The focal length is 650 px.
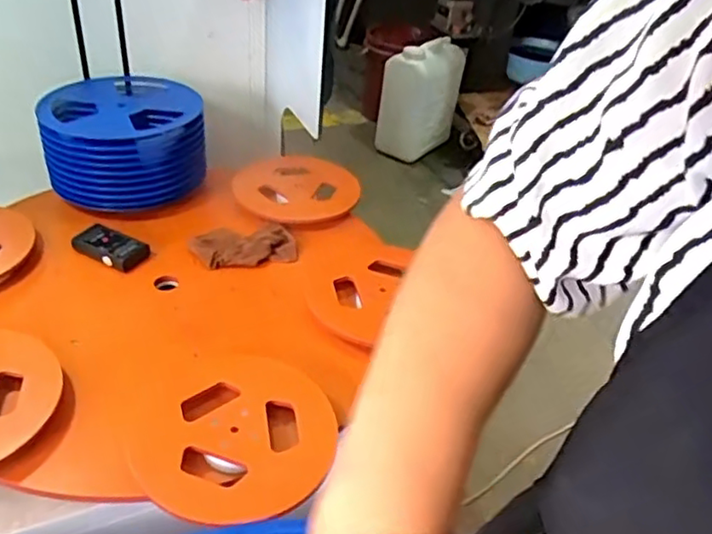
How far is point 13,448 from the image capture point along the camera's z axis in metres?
0.83

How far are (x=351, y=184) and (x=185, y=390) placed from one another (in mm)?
647

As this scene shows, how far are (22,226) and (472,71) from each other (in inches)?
77.97

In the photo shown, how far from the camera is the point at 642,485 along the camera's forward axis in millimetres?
233

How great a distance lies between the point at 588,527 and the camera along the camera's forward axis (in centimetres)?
25.2

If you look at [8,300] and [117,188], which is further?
[117,188]

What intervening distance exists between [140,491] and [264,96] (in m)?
1.21

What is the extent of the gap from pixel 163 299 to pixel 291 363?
29.9 cm

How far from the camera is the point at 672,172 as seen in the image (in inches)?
10.09

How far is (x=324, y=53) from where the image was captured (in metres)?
1.28

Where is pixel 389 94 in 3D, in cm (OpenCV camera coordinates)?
(12.3, -63.7, 241.1)

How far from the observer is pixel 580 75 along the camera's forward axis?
279 mm

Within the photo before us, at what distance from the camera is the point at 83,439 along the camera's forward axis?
2.782ft

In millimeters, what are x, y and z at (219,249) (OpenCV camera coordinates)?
(-259, -32, 1218)

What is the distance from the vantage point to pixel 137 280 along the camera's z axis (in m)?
1.17

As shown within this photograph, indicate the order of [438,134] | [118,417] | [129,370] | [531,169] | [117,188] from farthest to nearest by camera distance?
[438,134]
[117,188]
[129,370]
[118,417]
[531,169]

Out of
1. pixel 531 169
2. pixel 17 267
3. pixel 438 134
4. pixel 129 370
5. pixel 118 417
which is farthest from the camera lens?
pixel 438 134

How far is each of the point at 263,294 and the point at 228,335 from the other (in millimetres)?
136

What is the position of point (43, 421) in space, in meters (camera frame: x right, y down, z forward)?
(-0.431, 0.212, 0.875)

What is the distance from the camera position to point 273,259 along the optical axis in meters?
1.24

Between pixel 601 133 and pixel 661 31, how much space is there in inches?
1.82

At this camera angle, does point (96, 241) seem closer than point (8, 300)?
No

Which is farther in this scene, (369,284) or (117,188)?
(117,188)
